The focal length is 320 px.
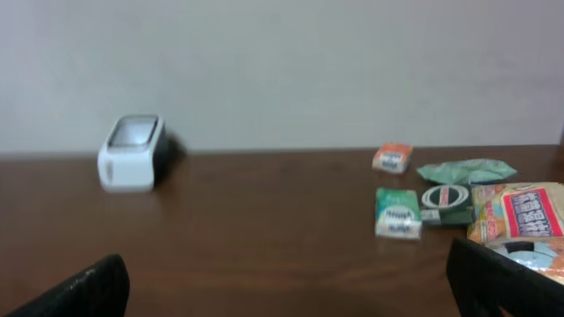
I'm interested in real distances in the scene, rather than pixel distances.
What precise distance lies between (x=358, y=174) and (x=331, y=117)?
13.4cm

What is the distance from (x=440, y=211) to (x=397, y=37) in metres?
0.32

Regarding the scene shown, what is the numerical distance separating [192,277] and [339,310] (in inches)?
6.15

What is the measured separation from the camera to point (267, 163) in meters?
0.58

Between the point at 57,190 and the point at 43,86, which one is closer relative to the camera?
the point at 57,190

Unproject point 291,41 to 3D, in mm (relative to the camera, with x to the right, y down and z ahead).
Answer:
(17, -206, 552)

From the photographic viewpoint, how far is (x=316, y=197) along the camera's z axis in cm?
47.6

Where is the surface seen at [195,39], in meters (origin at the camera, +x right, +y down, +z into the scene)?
(-0.152, -0.210, 0.549)

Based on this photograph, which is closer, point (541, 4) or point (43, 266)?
point (43, 266)

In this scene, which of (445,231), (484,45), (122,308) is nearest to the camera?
(122,308)

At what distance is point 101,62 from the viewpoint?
0.56 meters

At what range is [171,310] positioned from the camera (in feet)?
0.98

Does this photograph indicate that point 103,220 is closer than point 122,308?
No

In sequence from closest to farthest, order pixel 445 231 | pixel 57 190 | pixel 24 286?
1. pixel 24 286
2. pixel 445 231
3. pixel 57 190

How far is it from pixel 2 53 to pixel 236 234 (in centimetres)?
55.6

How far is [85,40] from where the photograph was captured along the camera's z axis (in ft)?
1.80

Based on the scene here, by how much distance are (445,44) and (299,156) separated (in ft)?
1.07

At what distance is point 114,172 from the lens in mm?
491

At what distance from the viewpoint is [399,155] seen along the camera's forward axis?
53.5cm

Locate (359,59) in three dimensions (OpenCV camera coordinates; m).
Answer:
(0.139, -0.178, 0.566)

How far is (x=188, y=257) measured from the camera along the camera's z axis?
366 millimetres

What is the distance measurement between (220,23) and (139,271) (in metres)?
0.41

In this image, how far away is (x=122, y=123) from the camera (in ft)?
1.78
